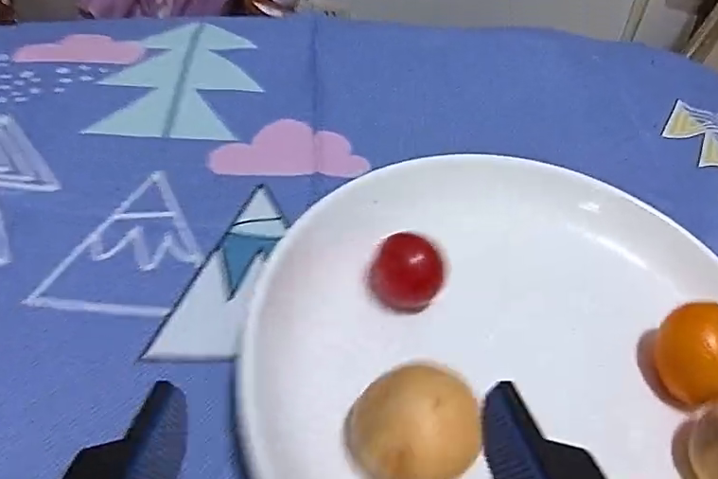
The white plate near (551, 213) is where the tan fruit near (415, 428) needs to go. Does it have to move closer to the camera or farther from the camera?
A: farther
B: closer
Answer: A
Robot gripper fingers open to 0.07 meters: is the red fruit near (406, 272) narrow enough to fit between them?
A: Yes
B: No
Answer: A
Which direction, right or left, gets the tan fruit near (415, 428) over to the white plate near (551, 213)?
A: left
B: right
Answer: B
